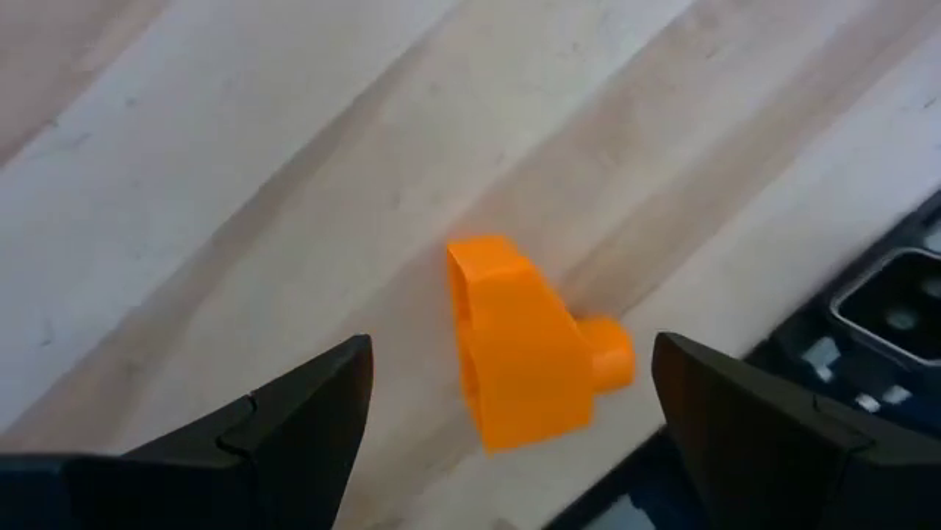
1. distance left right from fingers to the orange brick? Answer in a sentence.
The left/right gap between the gripper fingers and the orange brick measures 0.4 centimetres to the right.
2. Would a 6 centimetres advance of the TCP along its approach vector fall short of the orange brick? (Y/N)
N.
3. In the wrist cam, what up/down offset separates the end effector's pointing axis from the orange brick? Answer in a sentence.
In the gripper's own frame, the orange brick's up/down displacement from the approach line is 1.9 centimetres down.
